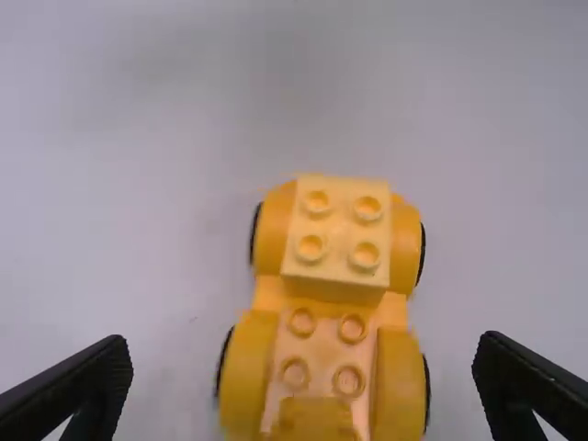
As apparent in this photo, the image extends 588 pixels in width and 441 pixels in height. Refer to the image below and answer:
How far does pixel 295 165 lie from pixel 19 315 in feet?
0.443

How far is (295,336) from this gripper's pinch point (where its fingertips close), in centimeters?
1.7

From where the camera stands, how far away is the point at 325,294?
0.116 meters

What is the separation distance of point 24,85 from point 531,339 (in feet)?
0.971

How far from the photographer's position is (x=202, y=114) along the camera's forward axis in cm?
20.1

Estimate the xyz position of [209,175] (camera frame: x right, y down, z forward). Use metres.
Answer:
(-0.047, -0.025, 0.180)

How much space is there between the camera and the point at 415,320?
144mm

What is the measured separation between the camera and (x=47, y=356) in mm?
136

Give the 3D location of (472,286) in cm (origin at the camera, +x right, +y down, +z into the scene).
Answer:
(7.2, 2.6, 15.1)

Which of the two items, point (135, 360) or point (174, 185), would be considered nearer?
point (135, 360)

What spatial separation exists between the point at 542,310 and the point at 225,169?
15.5 centimetres

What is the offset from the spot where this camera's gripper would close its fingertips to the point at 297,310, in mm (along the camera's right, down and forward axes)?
(-2, -7, 20)

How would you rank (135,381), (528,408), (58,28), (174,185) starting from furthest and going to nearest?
(58,28) > (174,185) > (135,381) > (528,408)

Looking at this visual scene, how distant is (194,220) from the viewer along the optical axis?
0.166 meters

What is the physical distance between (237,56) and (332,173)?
0.109 m

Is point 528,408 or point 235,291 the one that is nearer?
point 528,408

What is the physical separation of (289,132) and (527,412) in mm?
157

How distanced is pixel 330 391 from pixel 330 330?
0.018 meters

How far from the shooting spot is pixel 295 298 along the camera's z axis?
120mm

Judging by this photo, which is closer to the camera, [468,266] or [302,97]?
[468,266]

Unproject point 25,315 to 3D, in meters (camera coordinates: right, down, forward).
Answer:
(-0.112, 0.037, 0.143)

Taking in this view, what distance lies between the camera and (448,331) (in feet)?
0.464

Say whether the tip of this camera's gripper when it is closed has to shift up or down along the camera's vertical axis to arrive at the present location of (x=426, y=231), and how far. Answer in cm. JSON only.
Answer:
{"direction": "up", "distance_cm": 3.1}

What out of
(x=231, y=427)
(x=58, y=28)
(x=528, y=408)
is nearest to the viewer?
(x=528, y=408)

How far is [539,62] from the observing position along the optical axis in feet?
0.737

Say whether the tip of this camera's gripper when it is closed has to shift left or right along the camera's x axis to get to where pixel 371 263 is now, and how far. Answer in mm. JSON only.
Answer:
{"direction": "right", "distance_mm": 21}

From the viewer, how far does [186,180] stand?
0.583ft
